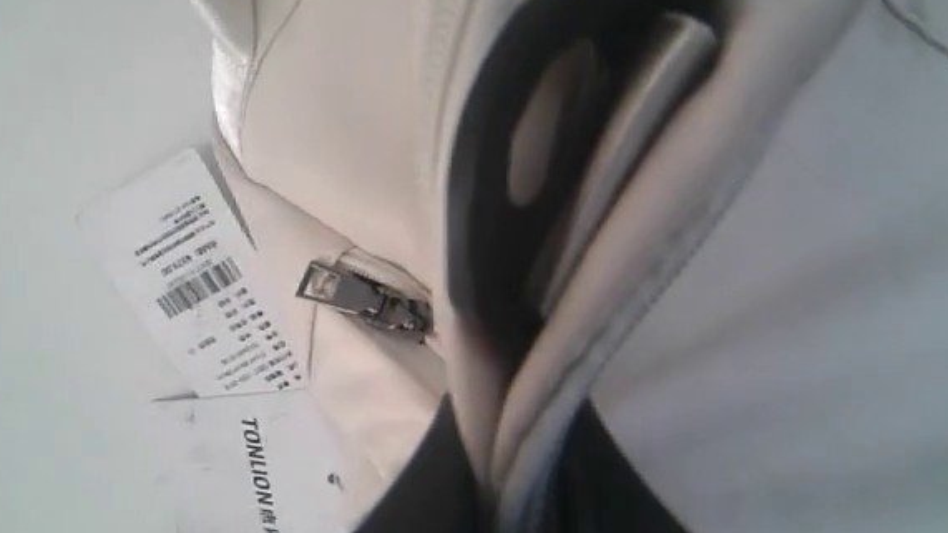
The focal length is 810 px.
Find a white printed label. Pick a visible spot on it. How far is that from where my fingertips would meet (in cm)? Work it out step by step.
Where the fingertips would meet: at (514, 451), depth: about 12.0 cm
White printed label: at (168, 238), depth: about 28.7 cm
Ahead = object depth - fingertip depth = 28.7 - 12.0 = 16.7 cm
Right of the fingertips: about -11.9 cm
Down from the fingertips: about -3.0 cm
Distance = sqrt(ahead^2 + right^2 + down^2) = sqrt(16.7^2 + (-11.9)^2 + (-3.0)^2) = 20.7 cm
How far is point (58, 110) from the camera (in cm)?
27.8
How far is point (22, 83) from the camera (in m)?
0.28
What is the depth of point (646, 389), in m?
0.28
